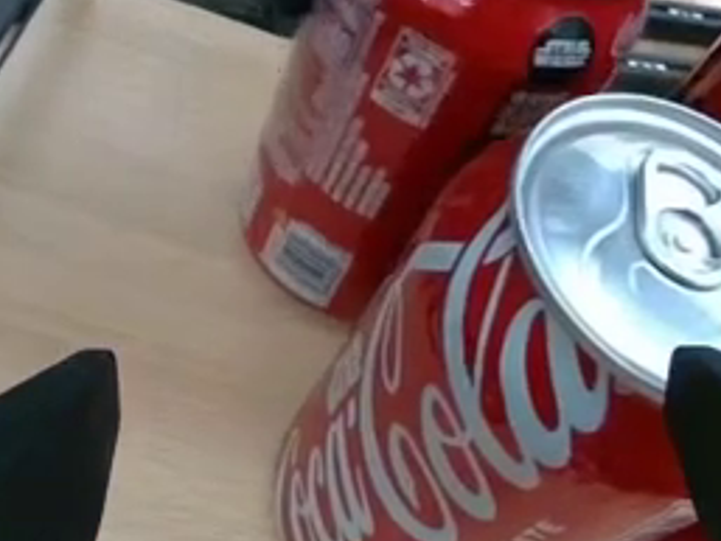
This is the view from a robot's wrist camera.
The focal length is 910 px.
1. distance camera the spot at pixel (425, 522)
Around 0.157 m.
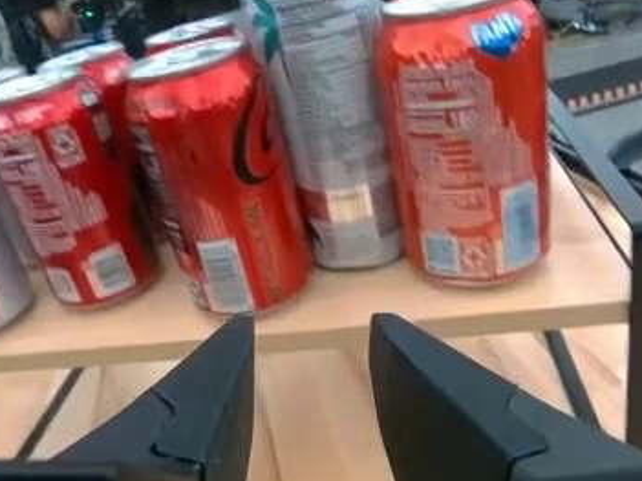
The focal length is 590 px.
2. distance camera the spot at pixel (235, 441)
Around 0.079 m.
